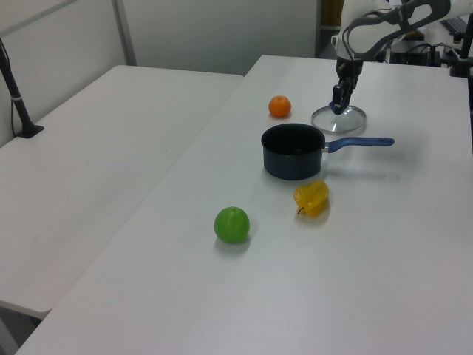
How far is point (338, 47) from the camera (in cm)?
126.3
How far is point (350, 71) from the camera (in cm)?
127.9
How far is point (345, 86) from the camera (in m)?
1.310
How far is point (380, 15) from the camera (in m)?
1.113
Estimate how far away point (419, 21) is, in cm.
100.4
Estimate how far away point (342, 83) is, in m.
1.304
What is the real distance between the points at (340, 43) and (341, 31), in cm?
3.1
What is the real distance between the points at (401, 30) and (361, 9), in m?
0.169
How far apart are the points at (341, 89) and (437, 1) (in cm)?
37.2
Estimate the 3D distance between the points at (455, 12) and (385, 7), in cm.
20.5
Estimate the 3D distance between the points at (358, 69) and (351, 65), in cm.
2.7
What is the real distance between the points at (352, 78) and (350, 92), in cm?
5.8
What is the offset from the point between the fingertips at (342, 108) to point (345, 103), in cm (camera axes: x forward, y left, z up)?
1.5, -1.3, 1.9
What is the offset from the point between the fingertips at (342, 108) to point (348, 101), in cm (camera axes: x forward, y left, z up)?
0.7, -2.0, 2.2
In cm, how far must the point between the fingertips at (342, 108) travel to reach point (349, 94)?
4.8
